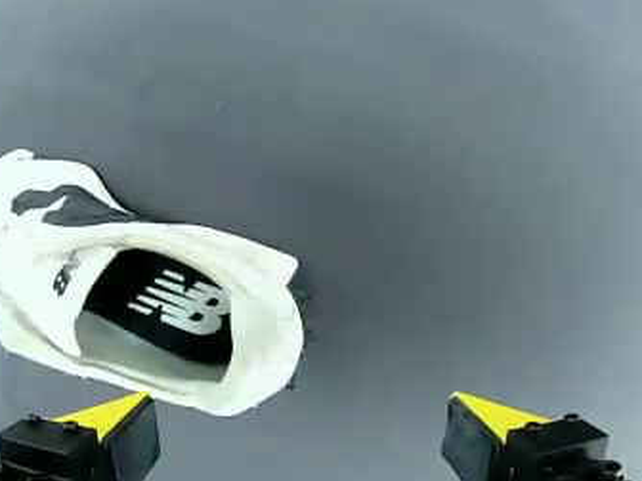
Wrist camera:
**The spot at pixel x=549, y=193 and the spot at pixel x=505, y=464: which one is nearer to the camera?**
The spot at pixel x=505, y=464.

**nearer the camera? the spot at pixel x=44, y=350 or the spot at pixel x=50, y=58**
The spot at pixel x=44, y=350.

**What's the z-distance of the spot at pixel x=430, y=243 from the camera? Don't use digits.**
Twenty-six centimetres.

